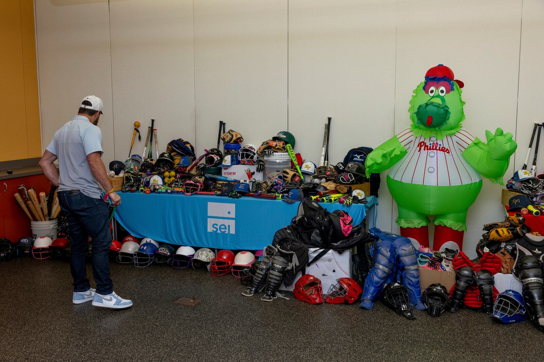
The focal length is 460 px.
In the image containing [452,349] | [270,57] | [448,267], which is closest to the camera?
[452,349]

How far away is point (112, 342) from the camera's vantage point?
3.04 metres

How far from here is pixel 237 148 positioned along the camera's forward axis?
5156 mm

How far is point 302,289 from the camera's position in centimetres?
372

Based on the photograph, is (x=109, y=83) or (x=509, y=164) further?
(x=109, y=83)

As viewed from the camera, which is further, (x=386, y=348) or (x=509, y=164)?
(x=509, y=164)

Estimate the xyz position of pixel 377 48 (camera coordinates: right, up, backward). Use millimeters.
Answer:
(1122, 1416, -4875)

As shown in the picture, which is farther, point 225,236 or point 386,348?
point 225,236

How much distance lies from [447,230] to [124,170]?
3557 millimetres

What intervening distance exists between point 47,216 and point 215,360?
3.45 m

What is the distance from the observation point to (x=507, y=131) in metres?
4.57

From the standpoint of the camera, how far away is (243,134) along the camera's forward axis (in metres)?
5.47

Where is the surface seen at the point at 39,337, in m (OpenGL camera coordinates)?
(-1.59, -1.07, -3.12)

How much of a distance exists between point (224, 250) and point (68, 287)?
1.45 m

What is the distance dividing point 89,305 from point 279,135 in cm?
255

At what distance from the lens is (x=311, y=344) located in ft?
9.81

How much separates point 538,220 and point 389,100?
6.20 ft

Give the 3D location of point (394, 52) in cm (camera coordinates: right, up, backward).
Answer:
(129, 135, -482)

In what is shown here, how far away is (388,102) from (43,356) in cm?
387

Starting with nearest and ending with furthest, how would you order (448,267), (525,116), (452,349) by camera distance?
1. (452,349)
2. (448,267)
3. (525,116)

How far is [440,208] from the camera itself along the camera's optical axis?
4062mm

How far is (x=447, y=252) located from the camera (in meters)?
3.91

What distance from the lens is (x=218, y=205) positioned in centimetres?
465
